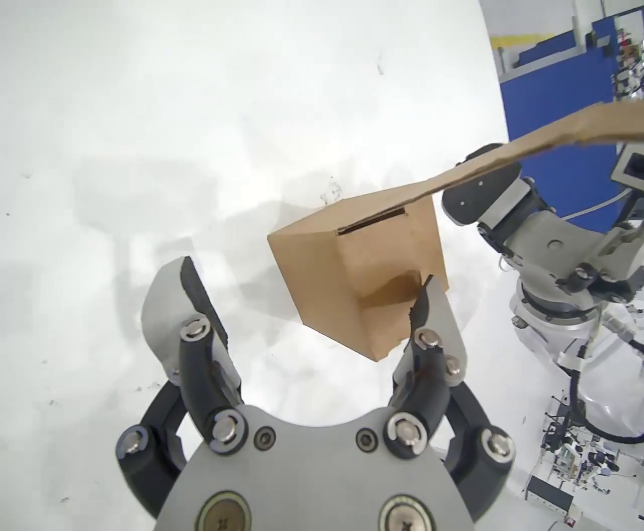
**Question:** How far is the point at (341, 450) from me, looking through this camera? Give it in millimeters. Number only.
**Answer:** 54

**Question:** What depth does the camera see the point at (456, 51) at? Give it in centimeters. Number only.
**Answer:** 28.6

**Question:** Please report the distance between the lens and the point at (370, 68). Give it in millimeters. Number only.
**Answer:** 213

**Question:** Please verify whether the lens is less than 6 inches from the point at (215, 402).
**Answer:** yes

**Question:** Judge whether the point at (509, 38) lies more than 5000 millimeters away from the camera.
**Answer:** no

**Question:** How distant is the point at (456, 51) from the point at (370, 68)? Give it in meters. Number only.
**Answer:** 0.179

